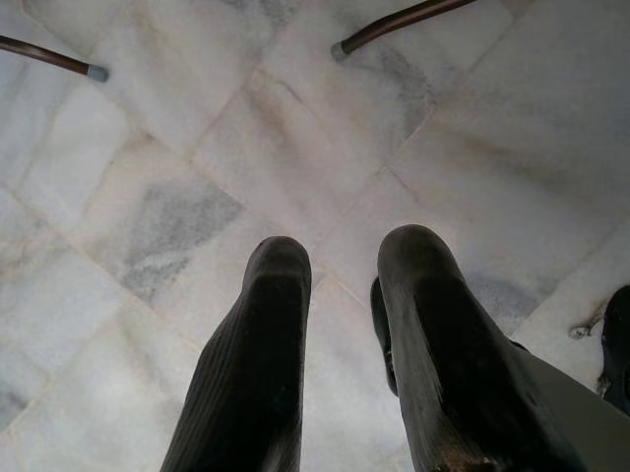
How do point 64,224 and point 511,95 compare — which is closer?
point 511,95

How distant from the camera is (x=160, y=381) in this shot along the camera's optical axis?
0.711 m

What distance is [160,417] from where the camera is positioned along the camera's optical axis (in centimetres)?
71.1

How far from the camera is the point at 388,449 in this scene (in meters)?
0.651

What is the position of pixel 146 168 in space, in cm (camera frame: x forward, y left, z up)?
(71.2, 30.4, 11.8)

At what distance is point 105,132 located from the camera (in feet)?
2.380

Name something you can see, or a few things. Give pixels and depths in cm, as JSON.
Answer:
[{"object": "floor", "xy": [296, 147], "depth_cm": 67.2}]

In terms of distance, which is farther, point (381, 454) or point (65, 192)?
point (65, 192)

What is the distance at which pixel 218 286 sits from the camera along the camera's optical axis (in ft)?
2.268

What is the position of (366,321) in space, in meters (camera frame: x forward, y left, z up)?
(0.653, -0.080, -0.140)

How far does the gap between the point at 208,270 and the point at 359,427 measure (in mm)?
364

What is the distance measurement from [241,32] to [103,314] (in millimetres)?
557

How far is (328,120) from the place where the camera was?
664mm

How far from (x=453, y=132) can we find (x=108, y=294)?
65.9cm

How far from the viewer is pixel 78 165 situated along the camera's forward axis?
2.408 feet

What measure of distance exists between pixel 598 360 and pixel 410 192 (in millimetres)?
383

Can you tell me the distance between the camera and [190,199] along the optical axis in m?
0.699
